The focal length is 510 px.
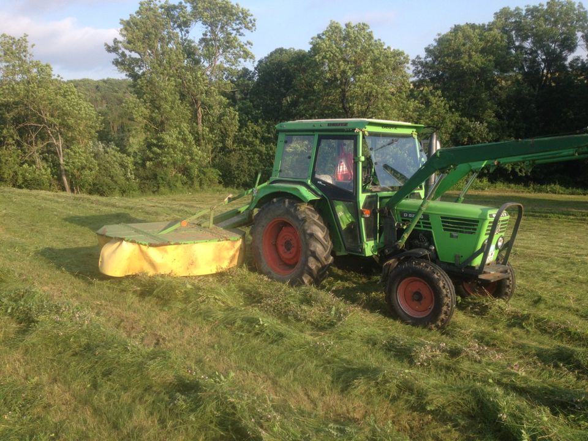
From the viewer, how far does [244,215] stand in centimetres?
781

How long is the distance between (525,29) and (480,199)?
1443cm

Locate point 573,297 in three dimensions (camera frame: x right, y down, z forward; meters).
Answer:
(3.40, 0.93, 6.14)

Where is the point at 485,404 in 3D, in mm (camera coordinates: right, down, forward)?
(1296, 1246, 3422)

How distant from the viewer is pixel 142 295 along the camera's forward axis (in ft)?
19.7

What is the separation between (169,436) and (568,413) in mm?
2669

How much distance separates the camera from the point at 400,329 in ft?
17.0

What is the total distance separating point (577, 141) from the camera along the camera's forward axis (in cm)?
452

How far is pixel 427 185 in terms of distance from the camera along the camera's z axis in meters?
6.54

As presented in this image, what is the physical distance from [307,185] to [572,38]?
26612 millimetres

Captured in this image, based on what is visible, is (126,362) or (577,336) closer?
(126,362)

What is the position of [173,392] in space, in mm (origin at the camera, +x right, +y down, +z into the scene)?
(-859, 1226, 3605)

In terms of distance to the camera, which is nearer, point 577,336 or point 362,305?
point 577,336

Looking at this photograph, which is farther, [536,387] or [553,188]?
[553,188]

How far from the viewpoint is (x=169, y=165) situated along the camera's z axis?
24.4m

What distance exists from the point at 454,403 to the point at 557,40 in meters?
29.1

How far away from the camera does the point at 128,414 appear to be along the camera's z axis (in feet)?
11.2

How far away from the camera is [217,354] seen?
4.33 m

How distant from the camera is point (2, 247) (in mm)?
8102

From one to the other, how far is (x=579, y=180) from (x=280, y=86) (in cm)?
1730

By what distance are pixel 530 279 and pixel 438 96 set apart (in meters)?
20.6

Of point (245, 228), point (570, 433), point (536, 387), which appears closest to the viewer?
point (570, 433)

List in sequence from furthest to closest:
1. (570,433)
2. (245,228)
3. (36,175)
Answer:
(36,175), (245,228), (570,433)
